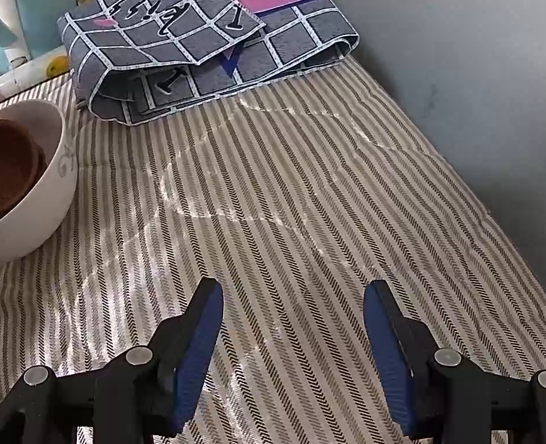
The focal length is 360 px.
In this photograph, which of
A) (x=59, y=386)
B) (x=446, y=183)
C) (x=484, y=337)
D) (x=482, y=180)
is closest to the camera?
(x=59, y=386)

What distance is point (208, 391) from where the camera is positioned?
0.16 meters

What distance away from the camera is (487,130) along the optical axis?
1.052ft

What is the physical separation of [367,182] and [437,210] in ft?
0.17

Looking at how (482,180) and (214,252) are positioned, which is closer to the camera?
(214,252)

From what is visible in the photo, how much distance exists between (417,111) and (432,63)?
0.256 ft

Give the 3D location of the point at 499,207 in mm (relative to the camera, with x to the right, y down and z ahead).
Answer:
(249, -12, 339)

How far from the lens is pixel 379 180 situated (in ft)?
0.77

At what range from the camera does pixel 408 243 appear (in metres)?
0.20

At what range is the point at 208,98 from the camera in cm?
28.6

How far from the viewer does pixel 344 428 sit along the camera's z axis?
0.493 ft

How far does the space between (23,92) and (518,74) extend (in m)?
0.52

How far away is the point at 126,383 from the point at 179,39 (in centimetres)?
30.3

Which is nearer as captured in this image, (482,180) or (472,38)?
(472,38)

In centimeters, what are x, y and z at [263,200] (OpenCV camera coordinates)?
(-0.6, -1.4, 22.7)

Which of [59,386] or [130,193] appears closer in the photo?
[59,386]

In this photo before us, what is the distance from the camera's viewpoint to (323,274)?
0.647ft

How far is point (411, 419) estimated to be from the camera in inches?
2.50

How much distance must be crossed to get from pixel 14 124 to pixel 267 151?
0.19 m

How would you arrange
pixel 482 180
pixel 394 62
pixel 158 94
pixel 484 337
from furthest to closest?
pixel 394 62 > pixel 482 180 > pixel 158 94 > pixel 484 337

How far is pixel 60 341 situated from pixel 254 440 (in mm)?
122

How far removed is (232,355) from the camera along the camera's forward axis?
0.571 feet

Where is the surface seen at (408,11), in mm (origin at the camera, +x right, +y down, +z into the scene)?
(163, -255, 361)
